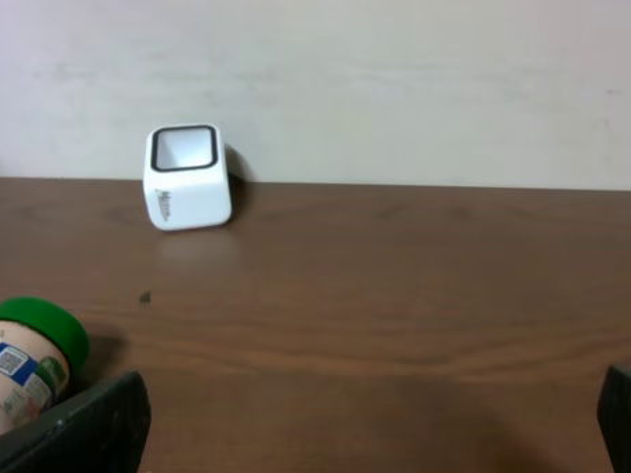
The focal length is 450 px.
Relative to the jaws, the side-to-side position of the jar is 8 inches to the left.
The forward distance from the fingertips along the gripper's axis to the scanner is 15 inches.
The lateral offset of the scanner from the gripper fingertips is 8 inches to the left.
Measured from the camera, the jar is 10 inches away.
